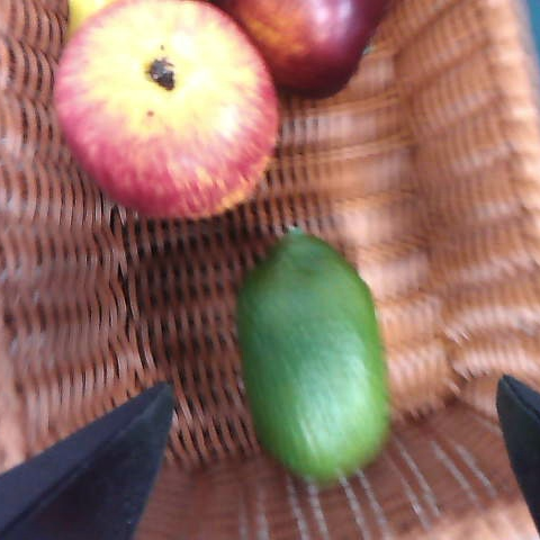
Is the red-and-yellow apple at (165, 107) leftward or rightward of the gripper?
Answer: left
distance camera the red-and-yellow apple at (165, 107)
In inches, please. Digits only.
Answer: 5.9
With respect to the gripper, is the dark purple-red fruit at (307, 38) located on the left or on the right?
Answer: left
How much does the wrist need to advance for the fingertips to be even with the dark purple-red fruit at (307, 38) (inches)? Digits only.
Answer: 3.6
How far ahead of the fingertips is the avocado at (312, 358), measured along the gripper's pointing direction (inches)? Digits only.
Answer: 1.5
